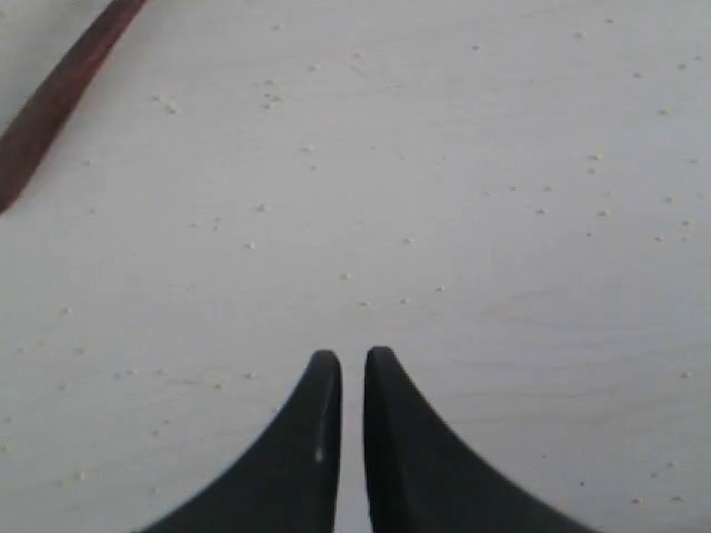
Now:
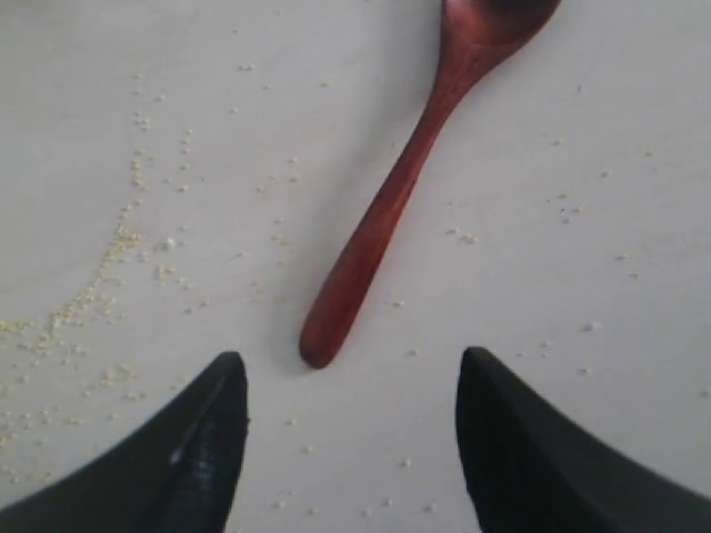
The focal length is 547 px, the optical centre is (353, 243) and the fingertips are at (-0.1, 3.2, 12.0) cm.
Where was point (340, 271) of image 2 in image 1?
[23, 120]
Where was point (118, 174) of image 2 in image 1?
out of view
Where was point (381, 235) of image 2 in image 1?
[74, 88]
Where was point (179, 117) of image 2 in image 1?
out of view
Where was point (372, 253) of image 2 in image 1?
[57, 108]
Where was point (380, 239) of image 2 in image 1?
[72, 91]
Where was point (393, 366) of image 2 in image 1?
[72, 220]
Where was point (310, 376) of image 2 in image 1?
out of view
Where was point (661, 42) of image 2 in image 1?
out of view
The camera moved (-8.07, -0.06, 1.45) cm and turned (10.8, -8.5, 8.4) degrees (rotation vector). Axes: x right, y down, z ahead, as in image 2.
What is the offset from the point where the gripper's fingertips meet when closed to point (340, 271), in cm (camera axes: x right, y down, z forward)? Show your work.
Same point in image 1: (23, 120)
Lens distortion: small
Corrected for the turn = (23, 120) rotated by (-10.8, 8.5, -8.4) degrees = (124, 269)
Shift in x = 124 - 340 = -216 px
Pixels from centre = 124 - 353 = -229 px
Depth = (focal length * move right - pixels from centre * move ahead) / shift = (547 * (-8.07) - (-229) * 1.45) / (-216) = (-4414.29 - (-332.05)) / (-216) = -4082.24 / (-216) = 18.9 cm
Right of the camera = (x - centre x) * depth / focal length = (340 - 353) * 18.9 / 547 = -0.4 cm
Down from the camera = (y - centre y) * depth / focal length = (271 - 243) * 18.9 / 547 = 1.0 cm
From the fingertips = (right, down, depth) - fingertips = (-0.4, 1.0, 18.9) - (-0.1, 3.2, 12.0) = (-0.3, -2.2, 6.9) cm
Between the fingers? no
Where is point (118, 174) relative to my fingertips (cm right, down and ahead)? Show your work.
Same point in image 1: out of view, so can't triangulate
Depth: about 21.4 cm
Right of the camera = (x - centre x) * depth / focal length = (118 - 353) * 21.4 / 547 = -9.2 cm
Down from the camera = (y - centre y) * depth / focal length = (174 - 243) * 21.4 / 547 = -2.7 cm
From the fingertips = (right, down, depth) - fingertips = (-9.2, -2.7, 21.4) - (-0.1, 3.2, 12.0) = (-9.1, -5.9, 9.4) cm
Between the fingers? no
